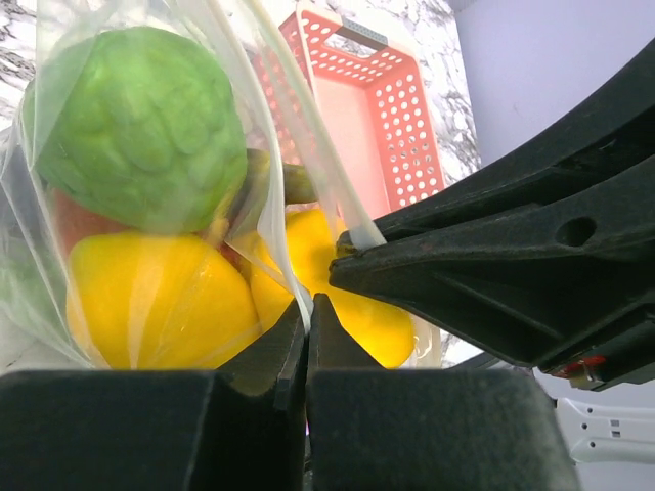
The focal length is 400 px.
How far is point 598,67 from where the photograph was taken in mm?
711

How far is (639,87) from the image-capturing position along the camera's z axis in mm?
103

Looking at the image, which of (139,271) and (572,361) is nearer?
(572,361)

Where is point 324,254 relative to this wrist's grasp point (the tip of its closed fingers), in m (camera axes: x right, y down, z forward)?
(0.004, -0.017, 0.020)

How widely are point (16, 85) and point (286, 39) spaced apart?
0.698ft

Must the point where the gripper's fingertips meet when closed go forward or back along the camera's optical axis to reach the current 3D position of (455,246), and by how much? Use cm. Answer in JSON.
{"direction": "back", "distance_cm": 2.9}

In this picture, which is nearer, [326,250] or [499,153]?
[326,250]

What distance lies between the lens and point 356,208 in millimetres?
145

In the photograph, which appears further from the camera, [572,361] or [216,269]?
[216,269]

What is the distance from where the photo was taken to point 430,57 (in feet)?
2.39

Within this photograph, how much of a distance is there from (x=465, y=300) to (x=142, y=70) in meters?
0.14

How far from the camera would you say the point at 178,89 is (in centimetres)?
15.2

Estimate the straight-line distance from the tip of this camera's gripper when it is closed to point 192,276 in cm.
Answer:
5.0

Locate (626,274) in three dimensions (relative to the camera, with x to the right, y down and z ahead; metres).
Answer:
(0.080, 0.007, 0.108)

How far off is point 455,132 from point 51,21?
0.65 meters

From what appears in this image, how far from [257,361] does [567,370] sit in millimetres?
111

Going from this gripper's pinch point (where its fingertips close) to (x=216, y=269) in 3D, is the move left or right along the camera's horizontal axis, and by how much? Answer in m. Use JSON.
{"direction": "left", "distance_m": 0.041}

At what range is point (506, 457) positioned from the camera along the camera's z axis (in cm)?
2.9

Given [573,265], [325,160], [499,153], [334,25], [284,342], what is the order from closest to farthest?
[284,342]
[573,265]
[325,160]
[334,25]
[499,153]

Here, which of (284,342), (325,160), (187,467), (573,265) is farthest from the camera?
(325,160)

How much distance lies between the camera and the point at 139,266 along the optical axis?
153 millimetres

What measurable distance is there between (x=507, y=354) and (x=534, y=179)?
0.208 feet

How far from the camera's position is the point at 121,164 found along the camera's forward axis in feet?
0.49

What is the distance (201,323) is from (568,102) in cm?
82.5

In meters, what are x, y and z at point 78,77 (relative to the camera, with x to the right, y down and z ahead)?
(-0.092, -0.063, 0.145)

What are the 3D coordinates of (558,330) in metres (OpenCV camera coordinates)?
(0.072, 0.026, 0.127)

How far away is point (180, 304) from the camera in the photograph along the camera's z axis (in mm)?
156
